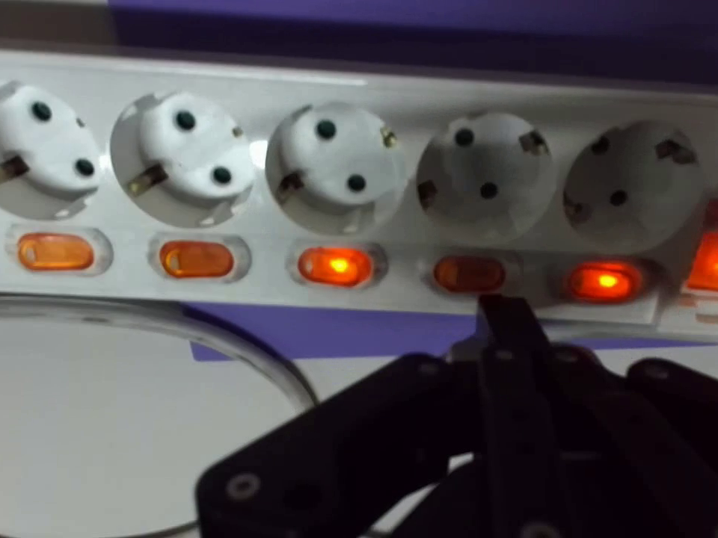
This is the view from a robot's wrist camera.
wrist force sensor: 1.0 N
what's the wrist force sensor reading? the wrist force sensor reads 1.0 N.
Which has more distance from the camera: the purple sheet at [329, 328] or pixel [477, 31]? It's the purple sheet at [329, 328].
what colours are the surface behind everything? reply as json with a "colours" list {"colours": ["purple", "white"]}
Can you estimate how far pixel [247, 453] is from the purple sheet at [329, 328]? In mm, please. 127 mm
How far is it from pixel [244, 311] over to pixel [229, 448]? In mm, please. I get 76 mm.
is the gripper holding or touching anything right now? it isn't holding anything that i can see, but its tip is right at one of the orange switches and may be touching it.
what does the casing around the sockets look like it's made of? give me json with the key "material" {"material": "plastic"}
